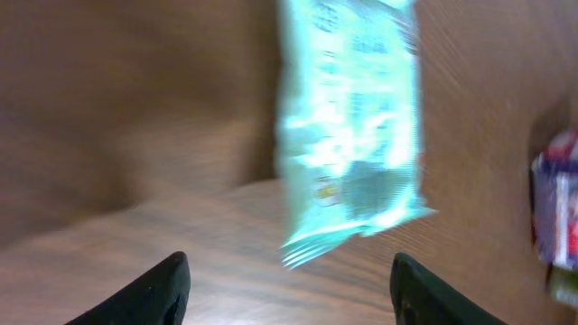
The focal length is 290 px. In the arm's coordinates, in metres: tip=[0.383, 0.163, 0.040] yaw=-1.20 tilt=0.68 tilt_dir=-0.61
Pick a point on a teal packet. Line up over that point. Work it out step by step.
Teal packet: at (354, 67)
Where the gripper would land: (228, 231)
Gap right in the picture ≈ 0.059 m
Gap up in the picture ≈ 0.078 m
Picture right, in the arm's axes = (cos(yaw), sin(yaw)) = (cos(-1.20), sin(-1.20)) = (0.362, -0.932)
Picture up, in the arm's axes = (-sin(yaw), cos(yaw)) = (0.932, 0.362)
Move = gap right × picture right + gap up × picture up = 0.059 × (0.362, -0.932) + 0.078 × (0.932, 0.362) = (0.094, -0.027) m
Target = tip + move = (0.383, 0.163) + (0.094, -0.027) = (0.477, 0.136) m
Distance to move = √(0.094² + (-0.027)²) = 0.098 m
Lined up before moving (within 0.02 m)? 0.098 ≥ 0.02, so no
